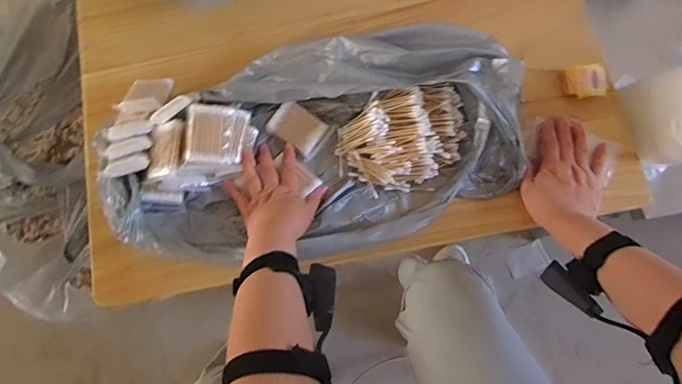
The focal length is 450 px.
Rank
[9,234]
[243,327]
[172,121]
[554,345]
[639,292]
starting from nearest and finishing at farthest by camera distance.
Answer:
[243,327], [639,292], [172,121], [9,234], [554,345]

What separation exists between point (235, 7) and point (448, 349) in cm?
57.7

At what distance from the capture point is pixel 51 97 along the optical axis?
933 mm

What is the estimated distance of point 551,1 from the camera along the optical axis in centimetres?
73.5

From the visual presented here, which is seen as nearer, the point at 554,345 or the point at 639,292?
the point at 639,292

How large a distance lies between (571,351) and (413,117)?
2.623 ft

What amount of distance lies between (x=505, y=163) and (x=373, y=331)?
65.2 centimetres

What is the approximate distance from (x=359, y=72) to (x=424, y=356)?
0.39m

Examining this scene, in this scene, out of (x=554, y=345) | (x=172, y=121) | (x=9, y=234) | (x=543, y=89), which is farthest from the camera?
(x=554, y=345)

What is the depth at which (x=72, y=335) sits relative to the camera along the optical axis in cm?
107.4

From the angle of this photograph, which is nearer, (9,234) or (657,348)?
(657,348)

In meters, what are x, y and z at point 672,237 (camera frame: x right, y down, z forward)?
(0.891, 0.122, 1.203)

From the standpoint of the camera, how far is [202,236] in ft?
2.00

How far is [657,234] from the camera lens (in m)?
1.23

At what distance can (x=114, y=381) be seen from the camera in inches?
44.25

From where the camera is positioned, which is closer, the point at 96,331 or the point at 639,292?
the point at 639,292

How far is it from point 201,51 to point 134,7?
123mm

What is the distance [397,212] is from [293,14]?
0.35m

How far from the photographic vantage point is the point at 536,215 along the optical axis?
596 mm

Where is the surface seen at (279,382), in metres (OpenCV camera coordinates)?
(-0.046, 0.144, 0.338)

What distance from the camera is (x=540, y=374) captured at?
1.883ft

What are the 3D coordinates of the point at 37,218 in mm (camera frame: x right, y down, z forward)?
(-625, 54, 922)

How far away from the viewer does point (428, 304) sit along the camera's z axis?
1.901ft
